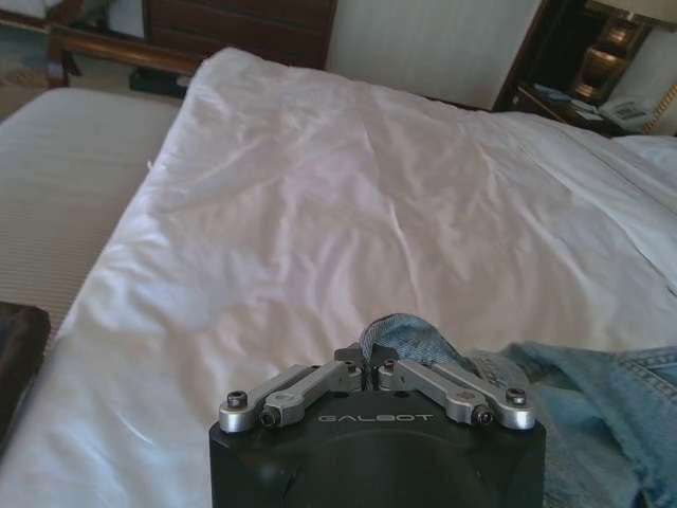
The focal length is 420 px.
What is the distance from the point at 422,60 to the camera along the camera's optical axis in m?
3.367

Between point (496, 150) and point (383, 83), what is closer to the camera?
point (496, 150)

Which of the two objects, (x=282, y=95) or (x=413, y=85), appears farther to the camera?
(x=413, y=85)

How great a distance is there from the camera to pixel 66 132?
1.091 meters

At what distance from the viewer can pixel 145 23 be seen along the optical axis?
255.2cm

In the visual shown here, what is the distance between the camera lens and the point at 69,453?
0.346 metres

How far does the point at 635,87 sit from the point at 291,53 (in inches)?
80.50

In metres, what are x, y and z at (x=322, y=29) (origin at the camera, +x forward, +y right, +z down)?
(2.683, -0.116, -1.489)

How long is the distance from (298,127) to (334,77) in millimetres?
474

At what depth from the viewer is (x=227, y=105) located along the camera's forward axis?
3.357ft

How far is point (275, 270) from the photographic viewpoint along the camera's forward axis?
61.3cm

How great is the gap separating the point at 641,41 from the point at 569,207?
76.01 inches

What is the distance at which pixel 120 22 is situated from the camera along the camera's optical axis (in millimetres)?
2933

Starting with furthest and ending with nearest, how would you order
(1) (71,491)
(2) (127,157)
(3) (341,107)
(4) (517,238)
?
(3) (341,107)
(2) (127,157)
(4) (517,238)
(1) (71,491)

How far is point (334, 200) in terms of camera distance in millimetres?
793

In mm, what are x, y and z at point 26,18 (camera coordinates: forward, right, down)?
(2243, -1693, -1301)

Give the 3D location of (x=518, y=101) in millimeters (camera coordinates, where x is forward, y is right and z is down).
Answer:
(2377, 1026, -907)

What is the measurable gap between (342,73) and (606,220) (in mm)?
2788

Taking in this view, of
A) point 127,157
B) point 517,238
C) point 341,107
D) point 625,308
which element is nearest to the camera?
point 625,308

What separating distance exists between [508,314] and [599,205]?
60.9 centimetres

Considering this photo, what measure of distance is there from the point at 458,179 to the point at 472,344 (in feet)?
1.833

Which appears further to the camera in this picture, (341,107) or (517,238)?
(341,107)

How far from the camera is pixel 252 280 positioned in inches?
23.16
